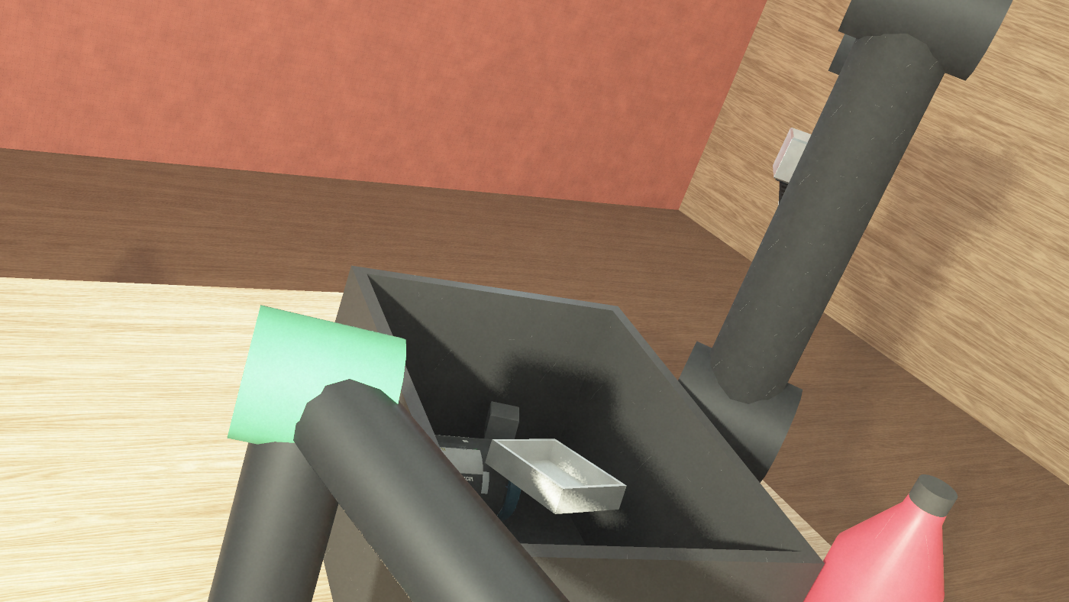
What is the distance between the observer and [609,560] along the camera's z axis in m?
0.70

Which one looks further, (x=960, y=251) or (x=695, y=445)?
(x=960, y=251)

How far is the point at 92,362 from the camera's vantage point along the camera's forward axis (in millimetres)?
1073

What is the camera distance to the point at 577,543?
3.512ft

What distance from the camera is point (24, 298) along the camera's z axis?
3.729 ft

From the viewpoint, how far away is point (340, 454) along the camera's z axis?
0.47 meters

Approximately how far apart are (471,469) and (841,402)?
98.88 inches

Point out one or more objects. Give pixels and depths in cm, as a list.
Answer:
- block [502,422]: 104.7 cm

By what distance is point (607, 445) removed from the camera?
1.06m

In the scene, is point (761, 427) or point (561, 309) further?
point (561, 309)

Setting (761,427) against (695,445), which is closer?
(695,445)

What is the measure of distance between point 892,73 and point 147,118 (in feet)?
8.72

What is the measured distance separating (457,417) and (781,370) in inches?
13.49

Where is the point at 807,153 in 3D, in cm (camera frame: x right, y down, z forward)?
(25.1, -13.6, 93.5)

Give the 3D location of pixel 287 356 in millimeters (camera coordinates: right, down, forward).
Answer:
(-118, 26, 486)

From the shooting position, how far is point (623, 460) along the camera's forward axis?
1.03 meters

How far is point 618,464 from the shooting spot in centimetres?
103.6

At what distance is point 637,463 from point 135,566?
0.47 m
